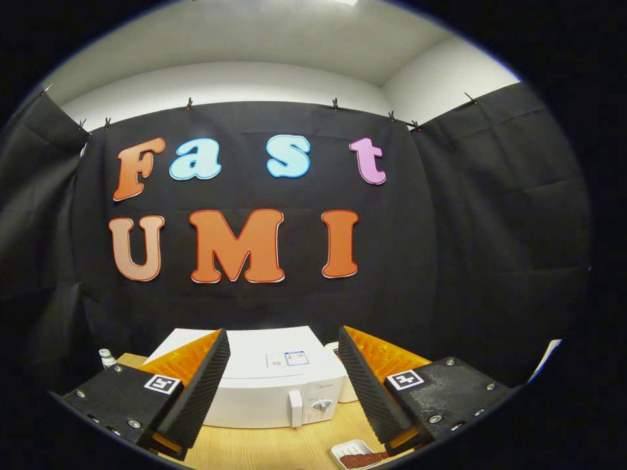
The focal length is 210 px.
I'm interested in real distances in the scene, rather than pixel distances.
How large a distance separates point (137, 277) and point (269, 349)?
0.641 m

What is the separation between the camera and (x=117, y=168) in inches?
23.99

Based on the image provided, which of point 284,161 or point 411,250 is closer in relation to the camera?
point 284,161

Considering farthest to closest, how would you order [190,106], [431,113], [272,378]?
[431,113] → [190,106] → [272,378]

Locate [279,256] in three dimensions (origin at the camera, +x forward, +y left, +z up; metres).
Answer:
(0.766, 0.123, -0.088)

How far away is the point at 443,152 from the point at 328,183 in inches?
28.74

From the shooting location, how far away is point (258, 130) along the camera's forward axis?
31.74 inches

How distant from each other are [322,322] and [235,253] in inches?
17.87

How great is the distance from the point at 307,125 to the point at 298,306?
0.899 m

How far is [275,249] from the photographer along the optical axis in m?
0.763

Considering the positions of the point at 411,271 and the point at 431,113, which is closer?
the point at 411,271

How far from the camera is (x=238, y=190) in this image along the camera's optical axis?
2.459 ft

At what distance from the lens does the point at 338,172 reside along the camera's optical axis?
0.873m

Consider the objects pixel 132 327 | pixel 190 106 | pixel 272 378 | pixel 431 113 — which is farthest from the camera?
pixel 431 113

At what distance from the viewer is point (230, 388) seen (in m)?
0.258

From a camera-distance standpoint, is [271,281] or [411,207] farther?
[411,207]

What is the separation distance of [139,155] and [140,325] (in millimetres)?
872

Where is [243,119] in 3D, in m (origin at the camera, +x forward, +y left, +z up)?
(0.798, 0.287, 0.605)

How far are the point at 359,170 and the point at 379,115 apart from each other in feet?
1.719

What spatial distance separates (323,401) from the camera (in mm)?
287

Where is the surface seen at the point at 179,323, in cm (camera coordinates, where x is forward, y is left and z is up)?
(64.0, 50.3, -39.4)

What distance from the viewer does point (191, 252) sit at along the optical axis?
0.681m

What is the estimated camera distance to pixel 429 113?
1097mm
